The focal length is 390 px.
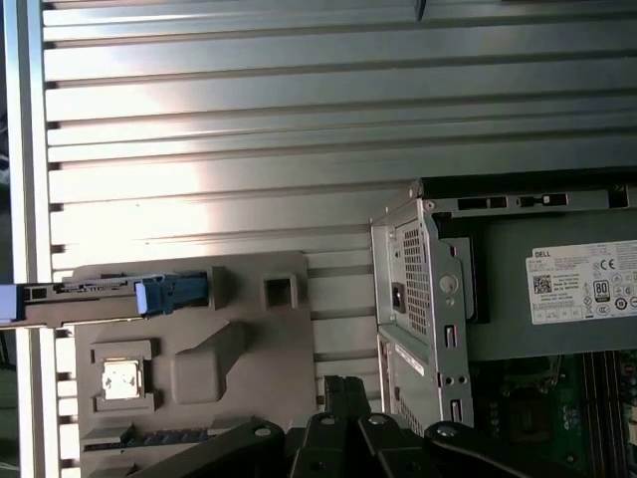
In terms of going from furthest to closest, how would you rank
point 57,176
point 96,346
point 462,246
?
point 57,176 → point 96,346 → point 462,246

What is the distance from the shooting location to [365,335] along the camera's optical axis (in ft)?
1.223

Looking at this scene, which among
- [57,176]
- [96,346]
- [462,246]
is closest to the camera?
[462,246]

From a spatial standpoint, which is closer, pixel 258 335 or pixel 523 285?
pixel 523 285

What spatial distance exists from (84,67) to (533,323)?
1.448ft

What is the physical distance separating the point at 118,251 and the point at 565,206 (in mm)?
363

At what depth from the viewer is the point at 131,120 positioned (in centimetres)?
37.9

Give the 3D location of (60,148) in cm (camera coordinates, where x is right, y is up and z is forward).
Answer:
(-24.8, 9.2, 37.4)

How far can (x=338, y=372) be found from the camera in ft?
1.215

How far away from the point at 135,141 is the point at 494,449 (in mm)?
387

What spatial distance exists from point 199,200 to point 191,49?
0.150 m

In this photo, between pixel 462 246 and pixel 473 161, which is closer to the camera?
pixel 462 246

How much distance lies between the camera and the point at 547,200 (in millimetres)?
211

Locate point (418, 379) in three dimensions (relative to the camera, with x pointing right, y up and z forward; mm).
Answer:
(60, -82, 236)

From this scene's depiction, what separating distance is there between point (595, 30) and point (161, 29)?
43.7 centimetres

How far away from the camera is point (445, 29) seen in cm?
39.2

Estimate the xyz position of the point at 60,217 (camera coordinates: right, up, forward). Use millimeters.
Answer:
(-246, 26, 371)

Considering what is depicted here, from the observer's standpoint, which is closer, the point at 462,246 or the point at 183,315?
the point at 462,246

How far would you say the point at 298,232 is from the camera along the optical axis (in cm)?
37.7

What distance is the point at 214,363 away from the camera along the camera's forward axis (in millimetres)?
226

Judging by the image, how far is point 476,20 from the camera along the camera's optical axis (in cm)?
39.3

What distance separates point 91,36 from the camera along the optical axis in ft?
1.251

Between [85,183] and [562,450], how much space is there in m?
0.509
